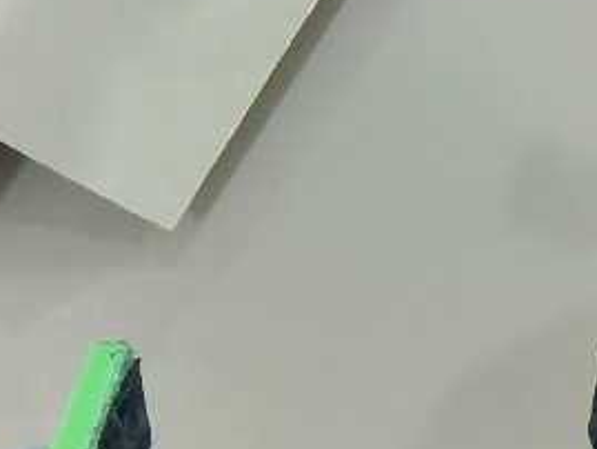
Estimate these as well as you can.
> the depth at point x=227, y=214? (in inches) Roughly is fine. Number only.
16
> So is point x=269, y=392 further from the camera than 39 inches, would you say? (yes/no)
No
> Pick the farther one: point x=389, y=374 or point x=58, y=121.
point x=389, y=374
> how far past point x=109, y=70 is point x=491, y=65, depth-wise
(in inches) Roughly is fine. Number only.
2
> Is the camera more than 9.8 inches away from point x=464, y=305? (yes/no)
Yes
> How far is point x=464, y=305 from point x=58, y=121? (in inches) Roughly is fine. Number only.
8
